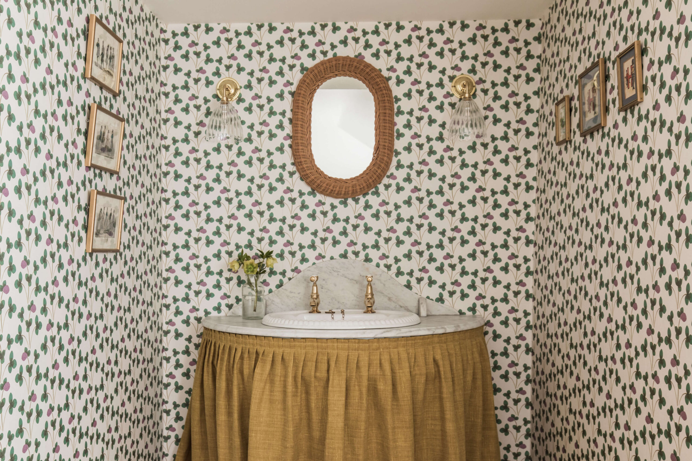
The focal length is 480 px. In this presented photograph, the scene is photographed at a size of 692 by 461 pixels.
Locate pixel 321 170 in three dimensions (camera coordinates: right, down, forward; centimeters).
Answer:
(-14, -36, 282)

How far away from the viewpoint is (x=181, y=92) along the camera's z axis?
9.41 feet

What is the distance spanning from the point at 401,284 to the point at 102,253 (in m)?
1.58

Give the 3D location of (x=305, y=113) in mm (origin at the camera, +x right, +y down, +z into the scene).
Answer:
(-241, -688, 2820)

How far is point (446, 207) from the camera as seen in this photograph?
283 centimetres

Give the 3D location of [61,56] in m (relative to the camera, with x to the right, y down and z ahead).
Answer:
(-1.07, -0.65, 1.80)

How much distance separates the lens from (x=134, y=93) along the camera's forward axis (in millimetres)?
2492

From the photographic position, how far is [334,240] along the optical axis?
283 cm

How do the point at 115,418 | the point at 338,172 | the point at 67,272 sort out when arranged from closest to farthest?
the point at 67,272
the point at 115,418
the point at 338,172

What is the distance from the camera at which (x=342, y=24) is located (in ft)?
9.36

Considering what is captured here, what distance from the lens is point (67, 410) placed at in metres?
1.84

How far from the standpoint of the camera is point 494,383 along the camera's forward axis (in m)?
2.81

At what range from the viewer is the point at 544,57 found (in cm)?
275

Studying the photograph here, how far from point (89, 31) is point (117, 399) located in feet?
5.39

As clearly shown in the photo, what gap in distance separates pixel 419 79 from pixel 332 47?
0.55 meters

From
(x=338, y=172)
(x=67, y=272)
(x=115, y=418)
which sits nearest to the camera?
(x=67, y=272)

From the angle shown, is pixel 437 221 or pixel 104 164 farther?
pixel 437 221

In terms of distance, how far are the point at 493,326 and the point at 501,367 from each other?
242 millimetres

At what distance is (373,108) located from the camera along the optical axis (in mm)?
2840

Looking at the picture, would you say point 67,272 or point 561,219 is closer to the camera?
point 67,272

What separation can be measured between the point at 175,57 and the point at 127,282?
139cm

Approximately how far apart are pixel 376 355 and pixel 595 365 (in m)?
0.93
